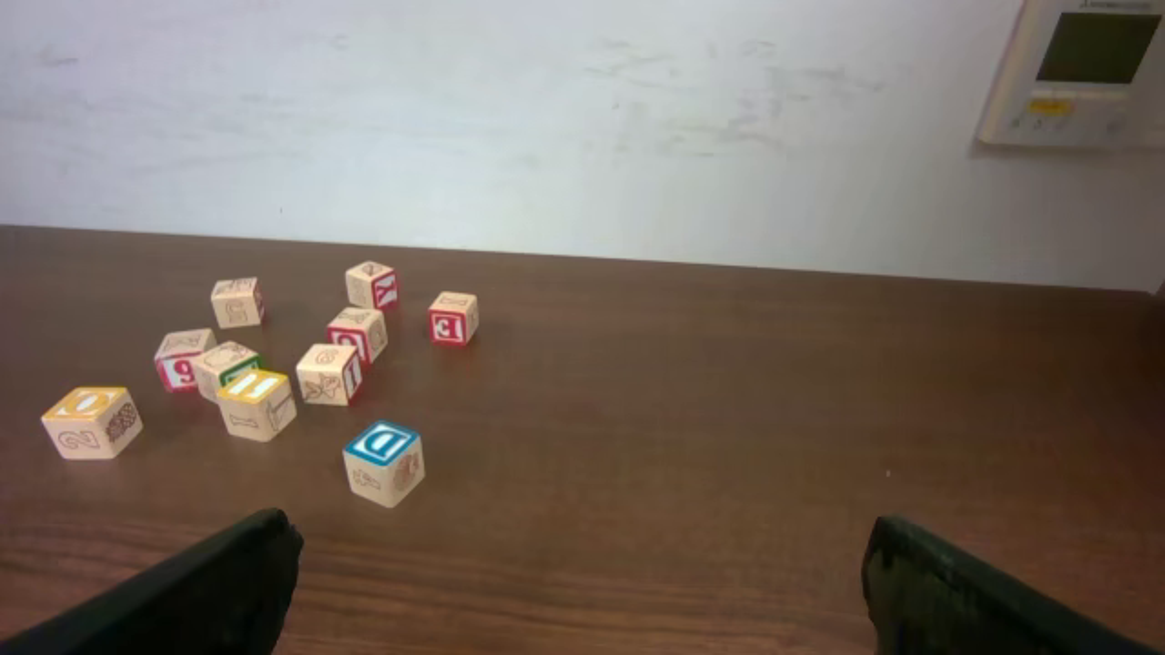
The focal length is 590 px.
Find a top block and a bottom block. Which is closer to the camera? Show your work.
Top block: at (237, 299), depth ~ 46.7 cm
Bottom block: at (383, 455), depth ~ 31.1 cm
Compare the depths: 31.1 < 46.7
Closer: bottom block
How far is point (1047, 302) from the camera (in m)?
0.578
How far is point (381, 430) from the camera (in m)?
0.330
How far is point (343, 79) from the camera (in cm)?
55.6
